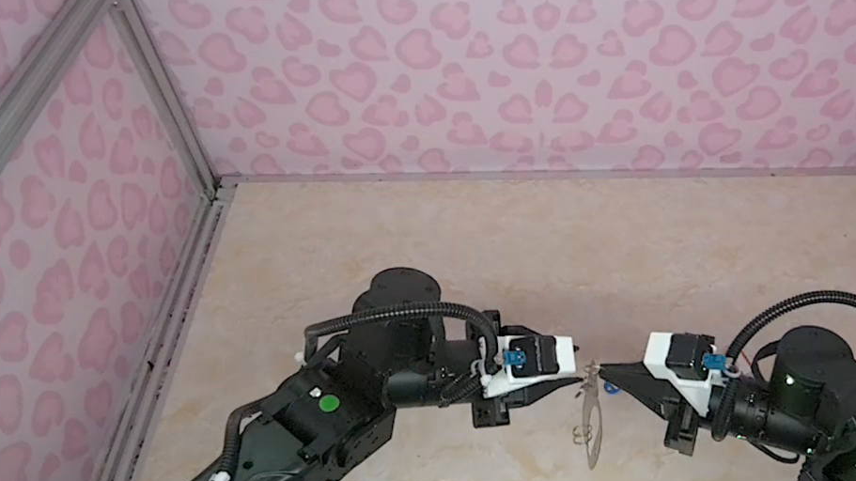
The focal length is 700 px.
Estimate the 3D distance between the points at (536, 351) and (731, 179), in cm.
79.6
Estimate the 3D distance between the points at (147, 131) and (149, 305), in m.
0.271
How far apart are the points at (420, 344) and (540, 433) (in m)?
0.420
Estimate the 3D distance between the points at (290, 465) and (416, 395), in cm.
12.7
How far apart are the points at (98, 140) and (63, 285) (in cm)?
20.7
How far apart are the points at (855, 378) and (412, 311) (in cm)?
35.1
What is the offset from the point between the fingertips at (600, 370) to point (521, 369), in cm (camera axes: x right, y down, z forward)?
-8.1, -2.8, -14.1
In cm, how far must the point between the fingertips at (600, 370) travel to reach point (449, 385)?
16.9
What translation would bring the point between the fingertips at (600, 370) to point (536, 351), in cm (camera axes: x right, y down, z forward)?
-7.0, -4.3, -15.0
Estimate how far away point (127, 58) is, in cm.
102.3
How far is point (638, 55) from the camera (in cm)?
108.1
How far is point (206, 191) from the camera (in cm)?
125.3
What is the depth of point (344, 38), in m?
1.051
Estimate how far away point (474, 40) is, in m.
1.064
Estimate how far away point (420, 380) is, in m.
0.593
